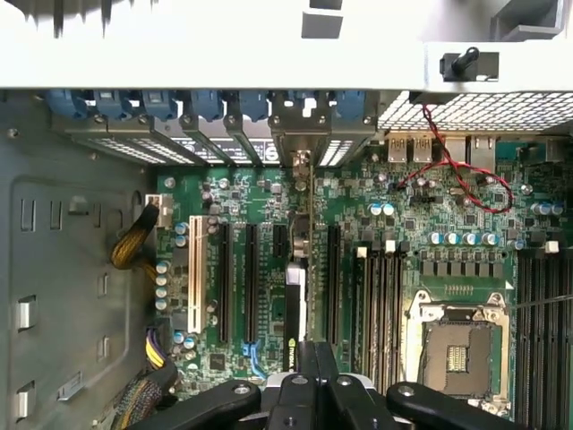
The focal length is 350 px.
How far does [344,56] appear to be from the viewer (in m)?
0.116

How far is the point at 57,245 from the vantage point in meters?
0.171

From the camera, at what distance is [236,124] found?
0.530 ft

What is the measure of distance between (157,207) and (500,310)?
26.0 centimetres

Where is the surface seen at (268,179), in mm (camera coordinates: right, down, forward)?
(-13, -30, 270)

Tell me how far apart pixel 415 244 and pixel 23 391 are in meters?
0.248

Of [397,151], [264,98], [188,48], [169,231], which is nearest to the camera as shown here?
[188,48]

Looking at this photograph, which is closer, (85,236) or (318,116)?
(318,116)

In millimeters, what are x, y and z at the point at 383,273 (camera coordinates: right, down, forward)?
(73, 41, 264)

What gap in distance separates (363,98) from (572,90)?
70mm

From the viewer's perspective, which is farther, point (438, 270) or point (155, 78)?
point (438, 270)

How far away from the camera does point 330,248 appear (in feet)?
0.866

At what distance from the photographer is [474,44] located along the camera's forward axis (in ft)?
0.387

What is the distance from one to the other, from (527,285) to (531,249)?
0.027 metres

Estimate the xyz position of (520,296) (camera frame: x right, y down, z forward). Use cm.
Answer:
(17.6, 5.8, 26.1)

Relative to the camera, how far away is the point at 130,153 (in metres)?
0.213

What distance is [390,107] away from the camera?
0.184 m

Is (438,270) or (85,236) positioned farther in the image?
(438,270)

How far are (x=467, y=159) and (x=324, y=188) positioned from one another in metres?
0.101

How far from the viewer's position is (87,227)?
19.6cm

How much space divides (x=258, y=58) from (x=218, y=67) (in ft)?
0.045

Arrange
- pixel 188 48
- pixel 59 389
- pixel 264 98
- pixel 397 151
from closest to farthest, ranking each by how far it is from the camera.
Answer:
pixel 188 48 < pixel 264 98 < pixel 59 389 < pixel 397 151

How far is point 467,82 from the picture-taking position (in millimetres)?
118
